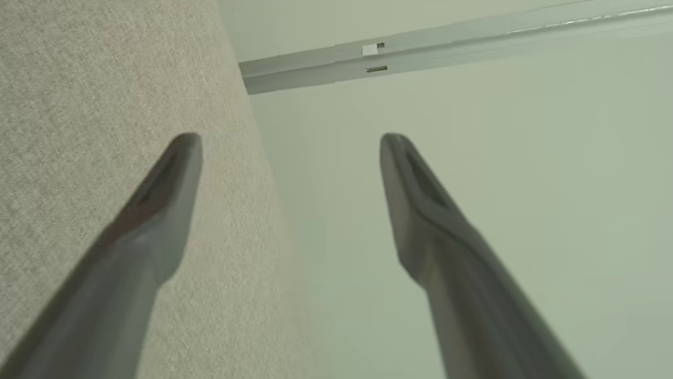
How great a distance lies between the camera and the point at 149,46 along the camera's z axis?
0.24 m

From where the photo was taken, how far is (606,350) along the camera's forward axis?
1106mm

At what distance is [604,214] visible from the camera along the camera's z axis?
88.7 centimetres

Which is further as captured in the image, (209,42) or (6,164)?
(209,42)

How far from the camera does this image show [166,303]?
0.25m

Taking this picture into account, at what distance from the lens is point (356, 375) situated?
1.28 metres

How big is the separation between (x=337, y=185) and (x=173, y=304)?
0.65 metres

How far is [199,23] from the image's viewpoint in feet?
1.04

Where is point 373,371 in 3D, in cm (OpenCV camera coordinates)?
(9.4, 47.0, 126.5)

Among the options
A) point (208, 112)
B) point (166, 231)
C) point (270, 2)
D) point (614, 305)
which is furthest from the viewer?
point (614, 305)

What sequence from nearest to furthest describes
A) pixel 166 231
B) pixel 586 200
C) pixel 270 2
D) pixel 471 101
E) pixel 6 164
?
pixel 166 231 → pixel 6 164 → pixel 270 2 → pixel 471 101 → pixel 586 200

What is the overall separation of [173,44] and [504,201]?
29.59 inches

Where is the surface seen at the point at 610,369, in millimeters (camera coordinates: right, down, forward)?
(617, 402, 1144)

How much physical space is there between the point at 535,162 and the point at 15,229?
0.82m

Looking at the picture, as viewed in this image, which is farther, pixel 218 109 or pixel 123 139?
pixel 218 109

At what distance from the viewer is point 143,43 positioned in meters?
0.23

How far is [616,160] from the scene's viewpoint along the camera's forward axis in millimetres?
817

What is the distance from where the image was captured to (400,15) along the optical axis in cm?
67.9

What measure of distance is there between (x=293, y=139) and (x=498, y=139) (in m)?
0.36

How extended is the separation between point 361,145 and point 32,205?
69.8 centimetres

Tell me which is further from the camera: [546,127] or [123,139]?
[546,127]

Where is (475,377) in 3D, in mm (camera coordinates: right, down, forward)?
(20, 26, 70)

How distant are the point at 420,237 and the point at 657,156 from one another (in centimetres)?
88.8
